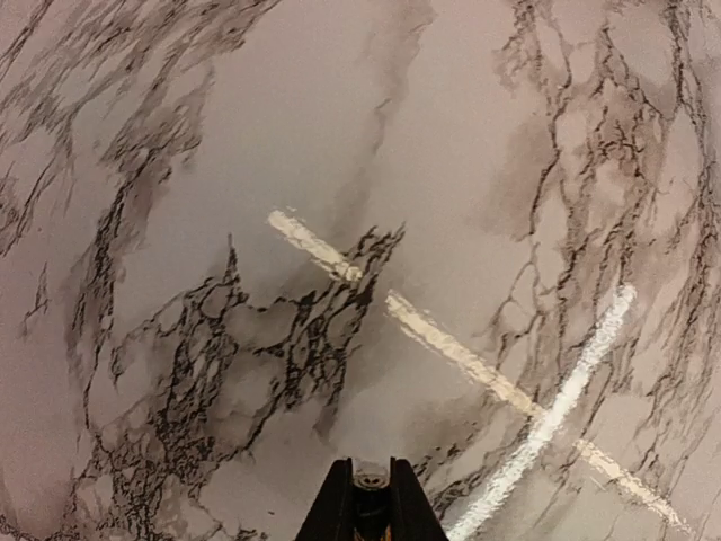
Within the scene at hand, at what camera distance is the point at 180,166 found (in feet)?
0.410

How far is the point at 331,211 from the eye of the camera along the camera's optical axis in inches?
4.91

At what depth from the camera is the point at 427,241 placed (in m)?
0.124

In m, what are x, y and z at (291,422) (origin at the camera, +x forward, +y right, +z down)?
(0.120, -0.026, 0.048)

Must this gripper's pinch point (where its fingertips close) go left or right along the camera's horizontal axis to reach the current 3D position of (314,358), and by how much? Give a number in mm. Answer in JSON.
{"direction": "left", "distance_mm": 18}

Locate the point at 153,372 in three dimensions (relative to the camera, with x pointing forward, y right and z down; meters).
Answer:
(0.120, -0.077, 0.034)

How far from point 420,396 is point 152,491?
0.111 meters

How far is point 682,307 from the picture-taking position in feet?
0.409

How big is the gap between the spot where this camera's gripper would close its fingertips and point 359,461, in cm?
2.8

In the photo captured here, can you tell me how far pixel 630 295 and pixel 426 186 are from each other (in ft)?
0.299

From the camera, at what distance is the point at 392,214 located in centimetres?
12.5

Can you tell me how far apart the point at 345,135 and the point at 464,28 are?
7.2 cm

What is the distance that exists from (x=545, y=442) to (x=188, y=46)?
8.35 inches

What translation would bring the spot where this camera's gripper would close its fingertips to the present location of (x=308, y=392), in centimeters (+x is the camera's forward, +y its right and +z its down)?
(2.8, -2.1, -1.5)

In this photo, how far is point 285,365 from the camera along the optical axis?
12.1 cm

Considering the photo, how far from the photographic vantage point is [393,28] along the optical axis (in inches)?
5.11

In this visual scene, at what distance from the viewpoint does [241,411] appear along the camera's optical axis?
120 millimetres

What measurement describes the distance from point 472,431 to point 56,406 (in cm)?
16.8

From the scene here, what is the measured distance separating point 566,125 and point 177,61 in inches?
6.34

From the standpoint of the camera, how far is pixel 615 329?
0.124 meters

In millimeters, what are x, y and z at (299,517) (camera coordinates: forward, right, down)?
(117, -25, 86)

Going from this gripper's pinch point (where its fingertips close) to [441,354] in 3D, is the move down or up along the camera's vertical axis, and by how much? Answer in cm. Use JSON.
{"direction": "up", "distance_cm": 2.8}
